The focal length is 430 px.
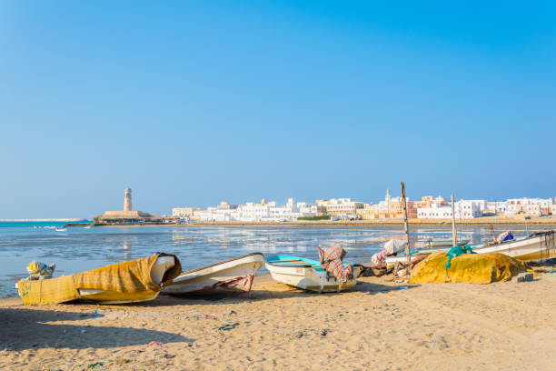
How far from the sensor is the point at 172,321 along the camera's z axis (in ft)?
27.3

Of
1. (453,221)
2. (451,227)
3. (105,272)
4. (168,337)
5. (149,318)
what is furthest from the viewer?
(451,227)

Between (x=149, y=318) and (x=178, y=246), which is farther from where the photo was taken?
(x=178, y=246)

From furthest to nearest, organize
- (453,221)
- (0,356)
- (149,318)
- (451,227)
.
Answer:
(451,227)
(453,221)
(149,318)
(0,356)

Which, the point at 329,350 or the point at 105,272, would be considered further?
the point at 105,272

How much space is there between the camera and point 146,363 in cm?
564

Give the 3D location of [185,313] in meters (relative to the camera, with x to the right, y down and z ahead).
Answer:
(-1.96, 2.71, 9.21)

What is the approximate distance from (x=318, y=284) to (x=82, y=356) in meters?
6.87

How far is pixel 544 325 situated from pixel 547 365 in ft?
7.40

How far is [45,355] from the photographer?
19.6ft

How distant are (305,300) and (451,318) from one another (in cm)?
374

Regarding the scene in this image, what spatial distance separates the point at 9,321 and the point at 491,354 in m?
8.18

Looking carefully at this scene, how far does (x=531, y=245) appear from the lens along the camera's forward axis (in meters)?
16.2

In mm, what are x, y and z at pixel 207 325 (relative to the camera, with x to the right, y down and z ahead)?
(-1290, 2572, 7949)

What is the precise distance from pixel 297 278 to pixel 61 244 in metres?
35.2

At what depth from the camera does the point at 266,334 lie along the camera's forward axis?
7.32 metres

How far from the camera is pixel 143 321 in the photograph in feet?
27.4

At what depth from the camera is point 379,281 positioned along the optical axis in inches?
563

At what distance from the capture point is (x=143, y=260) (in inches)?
399

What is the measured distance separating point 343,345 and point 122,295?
5778mm

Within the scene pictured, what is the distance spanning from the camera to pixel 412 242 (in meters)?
35.1

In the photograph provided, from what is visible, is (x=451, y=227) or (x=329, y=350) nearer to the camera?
(x=329, y=350)

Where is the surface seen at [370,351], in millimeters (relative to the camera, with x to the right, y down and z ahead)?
(1337, 2404, 6289)
